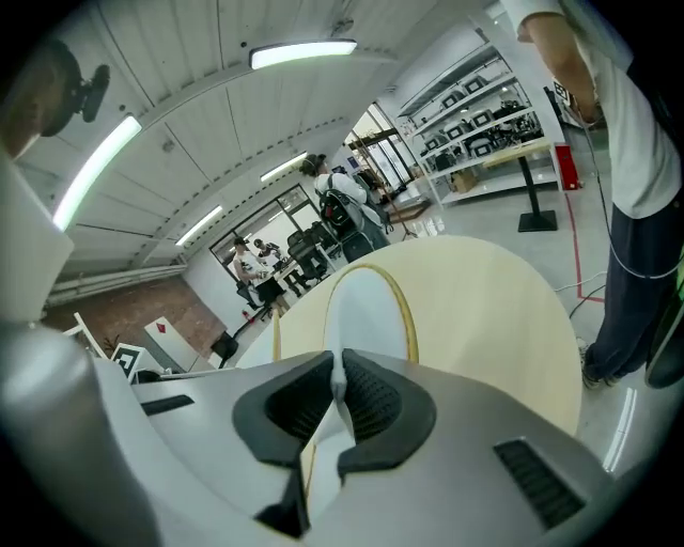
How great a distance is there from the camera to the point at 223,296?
4308 mm

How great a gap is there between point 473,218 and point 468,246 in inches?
87.44

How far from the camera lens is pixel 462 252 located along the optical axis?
0.38 m

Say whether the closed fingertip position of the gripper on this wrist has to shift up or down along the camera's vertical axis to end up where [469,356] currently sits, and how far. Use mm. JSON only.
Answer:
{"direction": "down", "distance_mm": 74}

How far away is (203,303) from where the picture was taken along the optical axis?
13.201 feet

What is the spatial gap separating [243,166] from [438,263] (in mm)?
3689

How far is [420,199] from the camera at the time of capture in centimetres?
353.8

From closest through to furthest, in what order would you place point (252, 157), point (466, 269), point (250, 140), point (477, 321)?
point (477, 321) → point (466, 269) → point (250, 140) → point (252, 157)

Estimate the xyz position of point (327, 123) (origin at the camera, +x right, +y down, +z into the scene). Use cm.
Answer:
(-25.3, -353.9, 310.4)

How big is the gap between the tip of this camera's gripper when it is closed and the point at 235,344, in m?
4.59

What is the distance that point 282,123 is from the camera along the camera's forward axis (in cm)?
223.9

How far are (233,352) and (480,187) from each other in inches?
238.24

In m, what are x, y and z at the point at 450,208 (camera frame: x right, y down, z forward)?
(2.050, -1.118, 2.503)

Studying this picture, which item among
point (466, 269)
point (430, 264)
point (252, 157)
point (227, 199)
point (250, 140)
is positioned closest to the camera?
point (466, 269)

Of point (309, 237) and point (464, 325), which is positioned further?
point (309, 237)

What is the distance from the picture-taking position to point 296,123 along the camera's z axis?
2.47 metres

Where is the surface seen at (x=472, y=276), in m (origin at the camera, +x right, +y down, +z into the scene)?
(0.298, 0.014, 0.298)

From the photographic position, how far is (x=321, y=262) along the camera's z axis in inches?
109.76

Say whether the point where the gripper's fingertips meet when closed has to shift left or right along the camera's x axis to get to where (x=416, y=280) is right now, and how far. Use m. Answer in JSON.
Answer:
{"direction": "right", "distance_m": 0.223}

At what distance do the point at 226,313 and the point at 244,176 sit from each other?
3.91 metres

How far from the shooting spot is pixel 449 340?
22.7cm

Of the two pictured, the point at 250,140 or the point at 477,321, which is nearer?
the point at 477,321

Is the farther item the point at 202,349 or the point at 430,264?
the point at 202,349

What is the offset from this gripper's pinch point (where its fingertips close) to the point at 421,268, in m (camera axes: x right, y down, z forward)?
(0.255, -0.057, 0.342)

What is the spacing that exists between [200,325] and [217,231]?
2.67m

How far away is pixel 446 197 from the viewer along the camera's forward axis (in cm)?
257.5

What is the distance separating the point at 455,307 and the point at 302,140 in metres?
4.14
